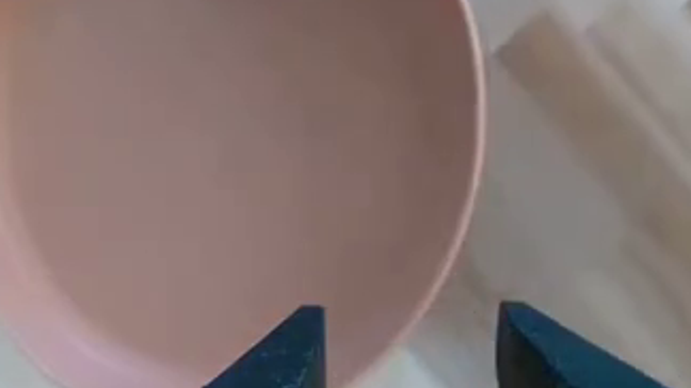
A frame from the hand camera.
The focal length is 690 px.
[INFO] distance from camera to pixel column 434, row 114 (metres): 0.198
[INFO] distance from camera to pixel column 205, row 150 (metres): 0.229
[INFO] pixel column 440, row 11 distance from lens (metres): 0.191
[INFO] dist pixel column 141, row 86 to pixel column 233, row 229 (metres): 0.057
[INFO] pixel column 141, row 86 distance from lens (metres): 0.231
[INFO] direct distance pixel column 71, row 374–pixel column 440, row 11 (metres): 0.157
